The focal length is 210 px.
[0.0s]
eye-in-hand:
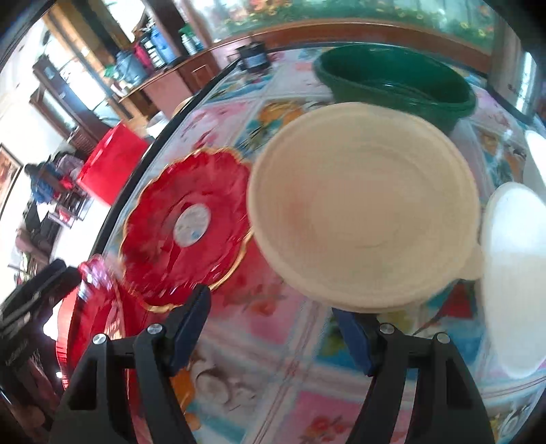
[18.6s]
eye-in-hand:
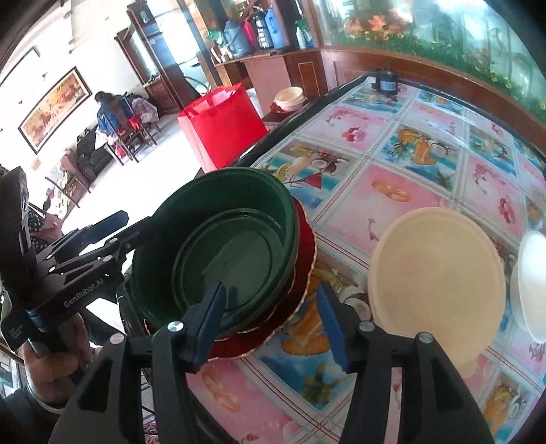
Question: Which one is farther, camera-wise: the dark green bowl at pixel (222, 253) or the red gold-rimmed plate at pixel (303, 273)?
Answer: The dark green bowl.

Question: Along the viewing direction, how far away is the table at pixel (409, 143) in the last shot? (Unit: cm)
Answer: About 26.7 cm.

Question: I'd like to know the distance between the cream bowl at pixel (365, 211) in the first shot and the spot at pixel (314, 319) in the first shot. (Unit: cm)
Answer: About 7.9 cm.

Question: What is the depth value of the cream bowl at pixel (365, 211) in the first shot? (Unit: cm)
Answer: About 13.2 cm.

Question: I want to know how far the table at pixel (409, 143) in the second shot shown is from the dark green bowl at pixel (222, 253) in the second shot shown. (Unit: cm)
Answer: About 32.8 cm.

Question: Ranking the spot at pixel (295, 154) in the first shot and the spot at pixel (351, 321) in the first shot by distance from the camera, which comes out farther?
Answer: The spot at pixel (295, 154) in the first shot.

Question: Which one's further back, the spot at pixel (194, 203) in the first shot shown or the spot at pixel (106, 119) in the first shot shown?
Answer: The spot at pixel (106, 119) in the first shot shown.

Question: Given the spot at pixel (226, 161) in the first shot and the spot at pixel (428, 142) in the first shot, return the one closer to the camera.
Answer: The spot at pixel (428, 142) in the first shot.

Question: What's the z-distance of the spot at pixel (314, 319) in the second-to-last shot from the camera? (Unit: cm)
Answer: About 12.8 cm.

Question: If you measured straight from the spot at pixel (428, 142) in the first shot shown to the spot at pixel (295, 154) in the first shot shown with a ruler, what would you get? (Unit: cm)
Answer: About 10.1 cm.

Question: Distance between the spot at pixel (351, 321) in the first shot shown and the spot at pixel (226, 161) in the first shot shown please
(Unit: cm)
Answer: About 16.8 cm.

